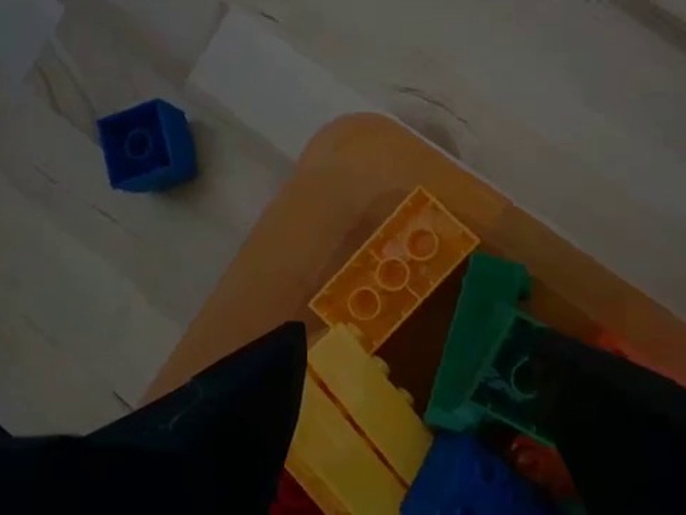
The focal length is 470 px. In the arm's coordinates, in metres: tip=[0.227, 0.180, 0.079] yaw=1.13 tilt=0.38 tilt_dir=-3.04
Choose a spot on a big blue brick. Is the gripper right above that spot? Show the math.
Big blue brick: at (466, 484)
Going straight down, the gripper lands at: (447, 296)
Gap right in the image ≈ 0.009 m
Gap up in the image ≈ -0.057 m
Image right, in the arm's axes = (cos(yaw), sin(yaw)) = (cos(1.13), sin(1.13)) = (0.427, 0.904)
Image up, in the arm's axes = (-sin(yaw), cos(yaw)) = (-0.904, 0.427)
Move = gap right * image right + gap up * image up = 0.009 * (0.427, 0.904) + (-0.057) * (-0.904, 0.427) = (0.055, -0.016) m
New position = tip + move = (0.227, 0.180) + (0.055, -0.016) = (0.282, 0.164) m
Length of the move = sqrt(0.055^2 + (-0.016)^2) = 0.057 m
Lined up (within 0.02 m)? 0.057 >= 0.02, so no
